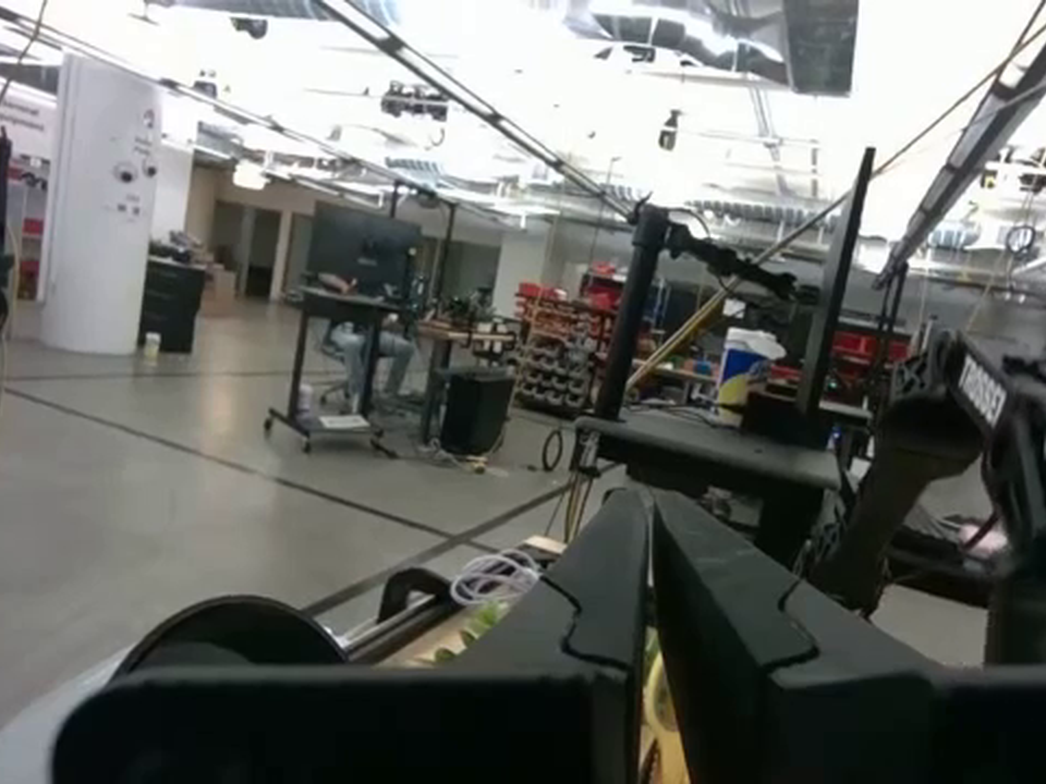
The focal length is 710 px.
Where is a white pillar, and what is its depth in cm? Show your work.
Position in the image: (107, 101)
Endpoints: (84, 351), (114, 68)
Size in the image = √((114 − 84)² + (351 − 68)²) = 285 px
Real size ≈ 166.6 cm
Distance = focal length × real size / size in the image = 710 × 166.6 / 285 = 415.0 cm
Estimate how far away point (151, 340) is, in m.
4.71
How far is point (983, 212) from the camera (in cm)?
444.5
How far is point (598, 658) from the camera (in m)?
0.06
